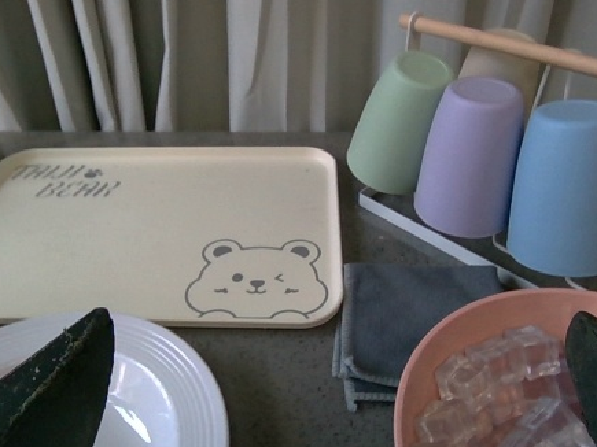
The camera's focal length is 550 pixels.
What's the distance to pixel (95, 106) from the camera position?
Approx. 69.3 cm
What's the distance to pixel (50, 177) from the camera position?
Approx. 59.9 cm
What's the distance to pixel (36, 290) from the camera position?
Approx. 45.4 cm
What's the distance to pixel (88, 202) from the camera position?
Approx. 56.0 cm
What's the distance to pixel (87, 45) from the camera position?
Approx. 62.4 cm
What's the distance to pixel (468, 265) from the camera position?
Approx. 46.3 cm
